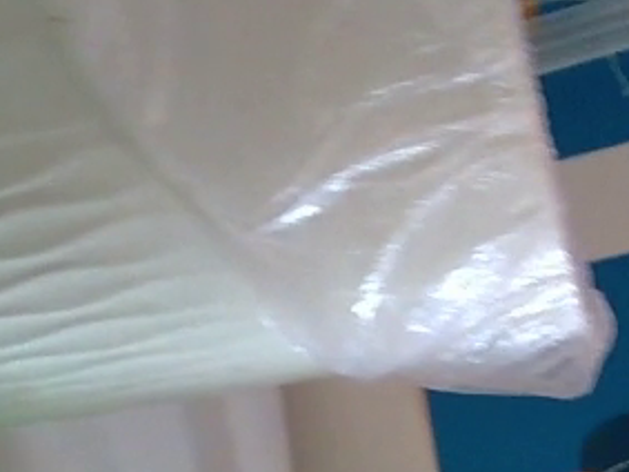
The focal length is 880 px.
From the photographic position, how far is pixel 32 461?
466 mm

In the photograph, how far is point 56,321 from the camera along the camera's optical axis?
0.276 metres

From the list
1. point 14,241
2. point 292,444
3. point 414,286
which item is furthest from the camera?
point 292,444

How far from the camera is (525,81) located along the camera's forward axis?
0.208m

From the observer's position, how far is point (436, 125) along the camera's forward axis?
0.210 metres

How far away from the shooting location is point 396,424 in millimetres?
846

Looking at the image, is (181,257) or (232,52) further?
(181,257)

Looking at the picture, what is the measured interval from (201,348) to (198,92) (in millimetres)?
94

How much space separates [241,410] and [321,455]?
0.157 m

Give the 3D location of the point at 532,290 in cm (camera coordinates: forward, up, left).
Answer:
(24.3, -1.5, -6.2)

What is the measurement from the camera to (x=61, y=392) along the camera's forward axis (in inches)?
12.18

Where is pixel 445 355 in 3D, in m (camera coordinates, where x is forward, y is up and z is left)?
(0.268, -0.037, -0.041)

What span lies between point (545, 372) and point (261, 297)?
11.2 cm

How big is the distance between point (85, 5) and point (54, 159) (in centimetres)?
4.5

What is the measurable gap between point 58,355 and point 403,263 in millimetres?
126

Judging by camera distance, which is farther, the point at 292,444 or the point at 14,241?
the point at 292,444

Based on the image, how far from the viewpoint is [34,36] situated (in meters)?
0.234

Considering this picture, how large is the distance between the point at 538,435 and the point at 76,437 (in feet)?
1.512

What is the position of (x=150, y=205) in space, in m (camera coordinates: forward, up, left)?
(0.240, 0.008, 0.044)

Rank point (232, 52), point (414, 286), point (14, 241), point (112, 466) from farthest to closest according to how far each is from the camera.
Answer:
point (112, 466) → point (14, 241) → point (414, 286) → point (232, 52)

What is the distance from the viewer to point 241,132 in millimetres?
218

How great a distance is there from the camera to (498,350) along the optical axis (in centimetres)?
27.0

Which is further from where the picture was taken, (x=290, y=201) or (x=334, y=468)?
(x=334, y=468)
